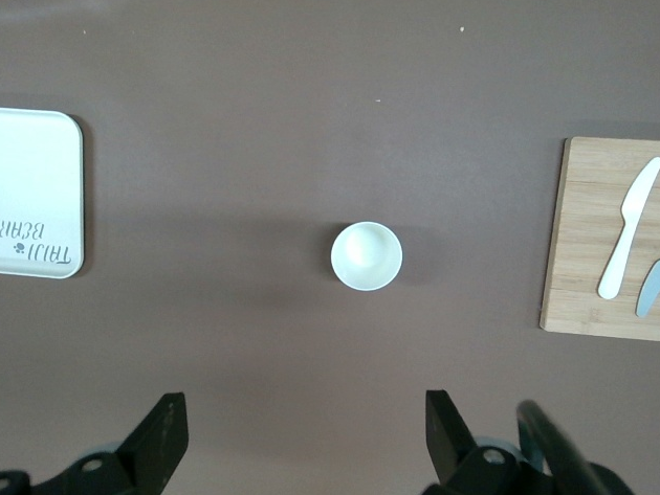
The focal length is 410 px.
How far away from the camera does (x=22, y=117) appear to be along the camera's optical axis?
52.9 cm

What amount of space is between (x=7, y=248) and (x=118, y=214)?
17.0 centimetres

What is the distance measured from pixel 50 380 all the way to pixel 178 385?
0.630ft

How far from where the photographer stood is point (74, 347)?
1.874 ft

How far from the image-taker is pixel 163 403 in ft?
0.455

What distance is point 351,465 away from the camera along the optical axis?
1.831 ft

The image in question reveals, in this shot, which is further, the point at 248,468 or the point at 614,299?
the point at 248,468

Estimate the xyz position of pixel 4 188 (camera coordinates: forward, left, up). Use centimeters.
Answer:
(54.5, 43.9, 7.9)

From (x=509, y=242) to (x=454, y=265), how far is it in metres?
0.073

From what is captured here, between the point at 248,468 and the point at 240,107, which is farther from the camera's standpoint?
the point at 248,468

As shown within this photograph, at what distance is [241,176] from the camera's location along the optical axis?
1.705 ft

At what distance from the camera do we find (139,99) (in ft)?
1.699

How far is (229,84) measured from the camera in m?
0.506

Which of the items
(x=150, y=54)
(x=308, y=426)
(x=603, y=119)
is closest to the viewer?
(x=603, y=119)

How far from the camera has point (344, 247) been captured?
49.0 cm

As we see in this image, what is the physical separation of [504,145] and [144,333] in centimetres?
53.2

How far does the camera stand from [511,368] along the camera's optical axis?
1.711 ft

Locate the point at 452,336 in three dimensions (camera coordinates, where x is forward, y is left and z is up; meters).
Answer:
(0.523, -0.158, -0.115)

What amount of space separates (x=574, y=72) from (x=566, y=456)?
1.650 feet

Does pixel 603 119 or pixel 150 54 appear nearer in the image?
pixel 603 119

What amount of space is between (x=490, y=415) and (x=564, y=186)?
0.308m

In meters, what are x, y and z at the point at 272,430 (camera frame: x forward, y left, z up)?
(0.562, 0.080, -0.256)

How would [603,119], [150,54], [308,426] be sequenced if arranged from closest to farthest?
[603,119], [150,54], [308,426]
